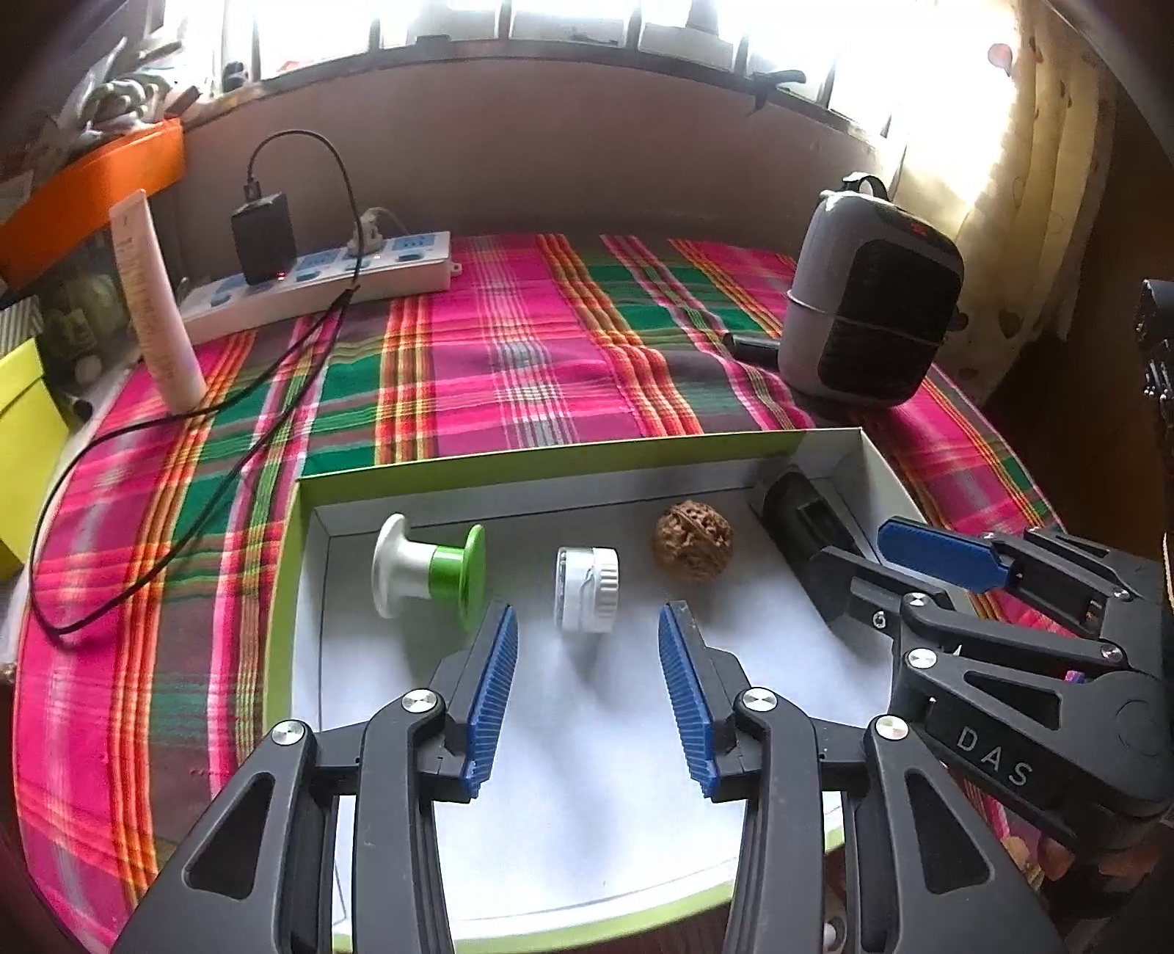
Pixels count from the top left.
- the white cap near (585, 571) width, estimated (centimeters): 1.9
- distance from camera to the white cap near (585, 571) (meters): 0.135
